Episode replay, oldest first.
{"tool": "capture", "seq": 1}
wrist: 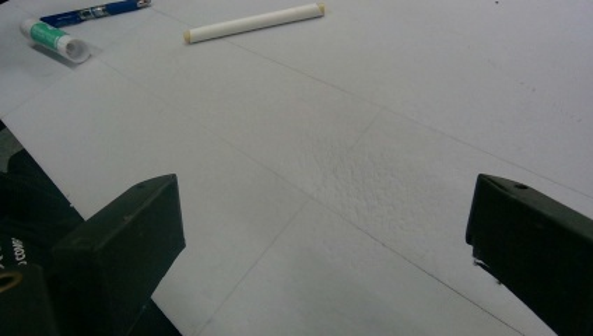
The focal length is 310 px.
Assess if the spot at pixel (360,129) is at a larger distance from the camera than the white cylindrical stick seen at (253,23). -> no
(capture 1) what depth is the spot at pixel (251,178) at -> 21.8 centimeters
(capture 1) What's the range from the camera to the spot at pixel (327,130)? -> 23.1 centimeters
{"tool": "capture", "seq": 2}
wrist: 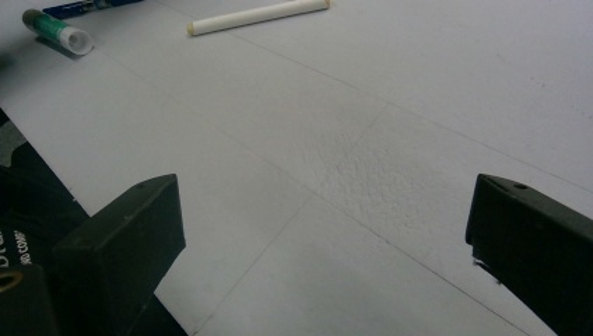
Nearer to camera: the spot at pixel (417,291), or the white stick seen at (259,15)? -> the spot at pixel (417,291)
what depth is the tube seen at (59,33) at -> 31.2 centimeters
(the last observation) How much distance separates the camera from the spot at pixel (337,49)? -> 27.1 centimeters
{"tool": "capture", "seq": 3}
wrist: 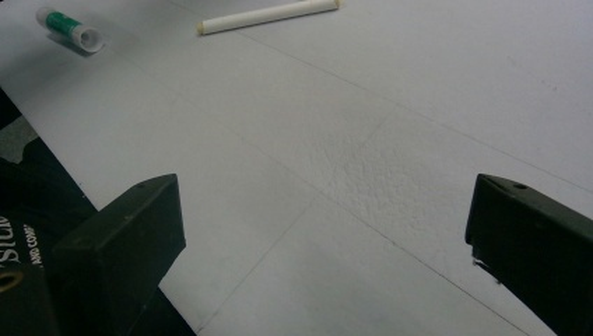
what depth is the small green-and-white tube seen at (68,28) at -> 31.8 centimeters
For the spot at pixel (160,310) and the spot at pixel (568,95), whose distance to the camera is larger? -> the spot at pixel (568,95)
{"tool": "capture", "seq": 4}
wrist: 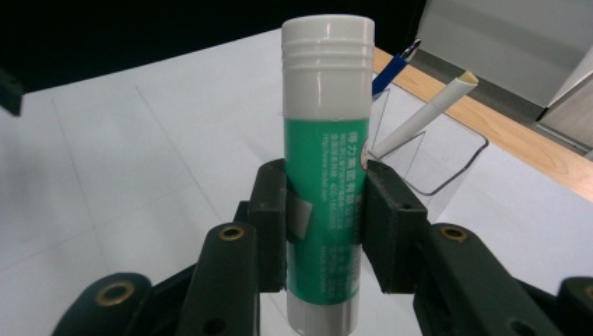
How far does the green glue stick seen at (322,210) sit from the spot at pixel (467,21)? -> 186.0 centimeters
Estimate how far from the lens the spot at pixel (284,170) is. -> 9.7 centimeters
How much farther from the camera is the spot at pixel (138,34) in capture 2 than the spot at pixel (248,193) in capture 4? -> 4.4 centimeters
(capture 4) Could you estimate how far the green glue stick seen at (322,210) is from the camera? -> 8.8 centimeters
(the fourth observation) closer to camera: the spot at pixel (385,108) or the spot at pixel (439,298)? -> the spot at pixel (439,298)
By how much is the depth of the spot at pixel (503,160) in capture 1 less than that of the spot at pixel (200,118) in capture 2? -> 5.5 centimeters
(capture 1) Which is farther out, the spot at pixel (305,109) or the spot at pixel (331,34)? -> the spot at pixel (331,34)
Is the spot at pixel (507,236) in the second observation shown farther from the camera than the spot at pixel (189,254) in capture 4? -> no
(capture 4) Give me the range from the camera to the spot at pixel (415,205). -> 7.4 centimeters
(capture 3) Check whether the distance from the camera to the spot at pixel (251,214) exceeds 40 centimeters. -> no
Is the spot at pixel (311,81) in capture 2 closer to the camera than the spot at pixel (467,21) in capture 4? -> yes
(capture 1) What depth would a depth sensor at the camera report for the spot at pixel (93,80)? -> 30.8 centimeters
